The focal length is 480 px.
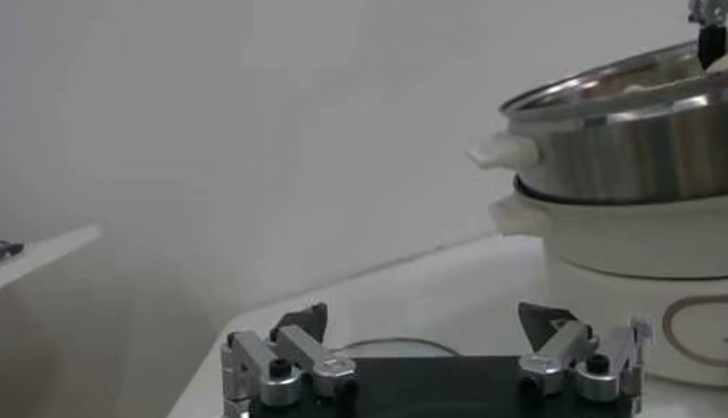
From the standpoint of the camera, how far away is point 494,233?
76.3 centimetres

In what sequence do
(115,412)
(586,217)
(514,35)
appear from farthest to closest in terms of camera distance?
(115,412), (514,35), (586,217)

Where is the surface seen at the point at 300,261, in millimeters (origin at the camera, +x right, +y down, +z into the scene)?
(-101, 84, 787)

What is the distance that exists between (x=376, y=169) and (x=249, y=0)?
0.305 meters

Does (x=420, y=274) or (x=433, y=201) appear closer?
(x=420, y=274)

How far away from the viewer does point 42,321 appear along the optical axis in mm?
828

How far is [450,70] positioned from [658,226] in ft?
1.539

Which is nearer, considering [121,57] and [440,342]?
[440,342]

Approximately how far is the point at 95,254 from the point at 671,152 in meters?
0.812

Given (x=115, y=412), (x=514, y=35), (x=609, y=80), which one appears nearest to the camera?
(x=609, y=80)

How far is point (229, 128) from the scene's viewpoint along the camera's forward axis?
0.740 metres

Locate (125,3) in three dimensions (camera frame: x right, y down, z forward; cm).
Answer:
(-34.0, -29.4, 70.4)

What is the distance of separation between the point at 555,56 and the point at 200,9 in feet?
1.719

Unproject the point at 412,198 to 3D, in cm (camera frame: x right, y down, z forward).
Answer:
(7.8, -1.6, 75.6)

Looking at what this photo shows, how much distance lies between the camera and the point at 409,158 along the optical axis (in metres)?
0.741

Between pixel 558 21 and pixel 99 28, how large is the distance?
2.191 ft

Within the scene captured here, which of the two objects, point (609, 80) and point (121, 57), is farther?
point (121, 57)

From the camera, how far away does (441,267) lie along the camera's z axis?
2.296ft

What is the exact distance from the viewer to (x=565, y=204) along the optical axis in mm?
340

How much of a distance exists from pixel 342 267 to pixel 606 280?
495 millimetres

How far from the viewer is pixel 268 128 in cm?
73.8

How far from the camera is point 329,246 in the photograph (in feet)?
2.558

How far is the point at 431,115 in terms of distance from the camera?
0.724 meters
